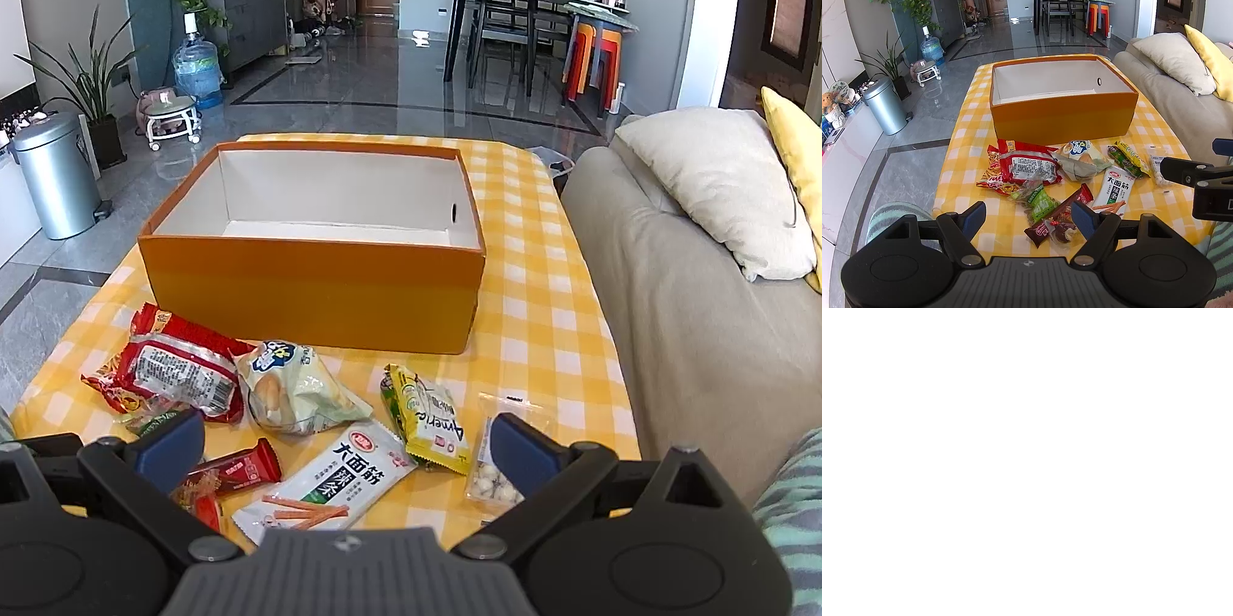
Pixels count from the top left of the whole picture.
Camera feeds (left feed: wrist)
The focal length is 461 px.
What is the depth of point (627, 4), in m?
2.123
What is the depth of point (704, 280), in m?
0.516
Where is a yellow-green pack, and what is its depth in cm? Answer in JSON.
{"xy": [426, 424], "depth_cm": 31.4}
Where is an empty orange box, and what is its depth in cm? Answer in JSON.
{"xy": [314, 293], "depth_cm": 38.7}
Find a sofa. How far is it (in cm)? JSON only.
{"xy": [692, 275], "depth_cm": 53.2}
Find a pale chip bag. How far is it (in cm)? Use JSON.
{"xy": [295, 388], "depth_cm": 33.0}
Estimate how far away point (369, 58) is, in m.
3.322
